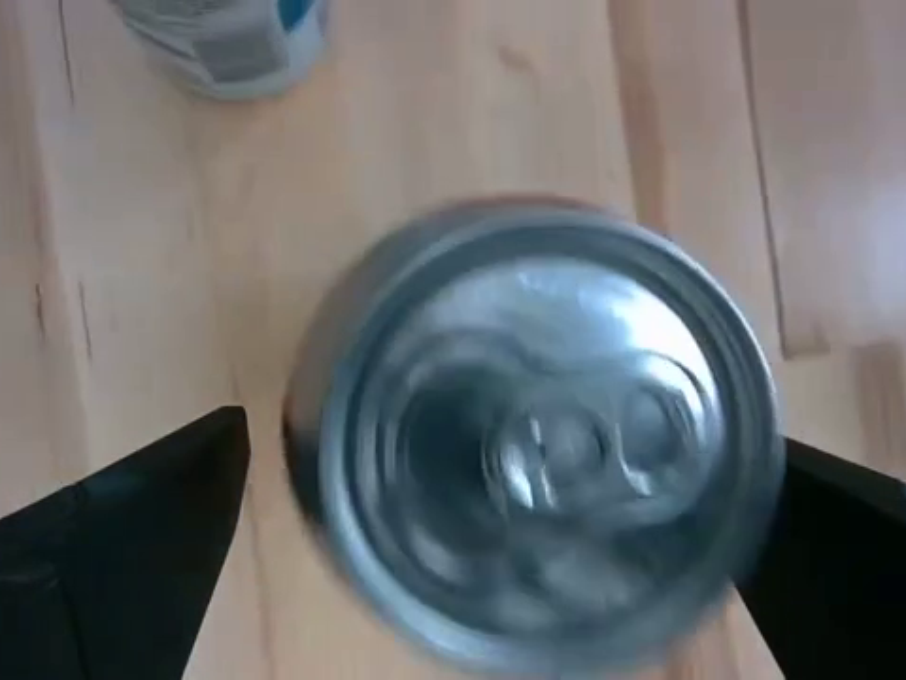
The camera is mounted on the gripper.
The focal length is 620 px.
from the fingertips, is the Diet Coke can at [535, 439] under 100 millimeters away
(Y/N) -> Y.
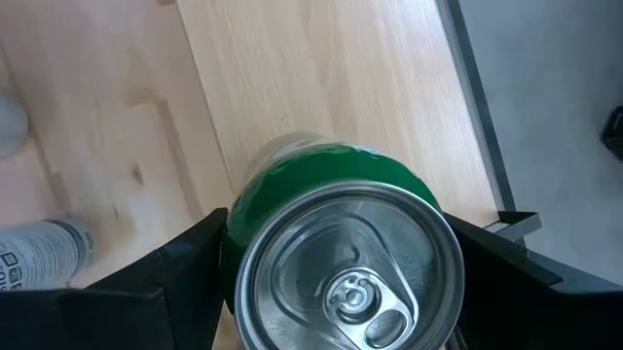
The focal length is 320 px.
from the fingertips, is the green Sprite can at [347, 272] under 70 millimeters away
(Y/N) -> Y.
